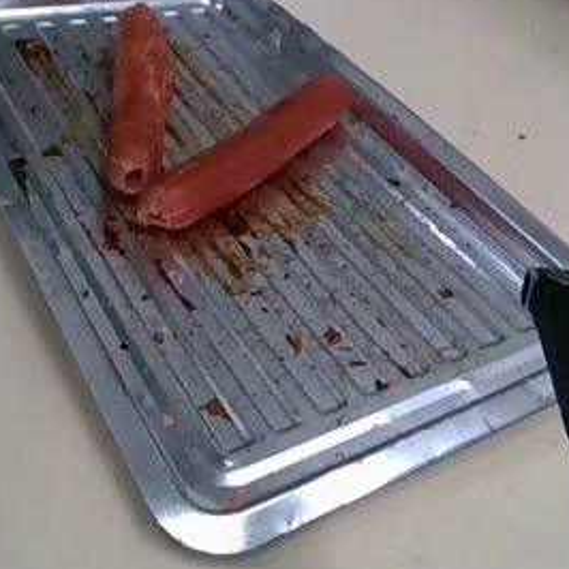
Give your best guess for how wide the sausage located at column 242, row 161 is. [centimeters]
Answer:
1.6 centimeters
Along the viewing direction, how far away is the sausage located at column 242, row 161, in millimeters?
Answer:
240 millimeters
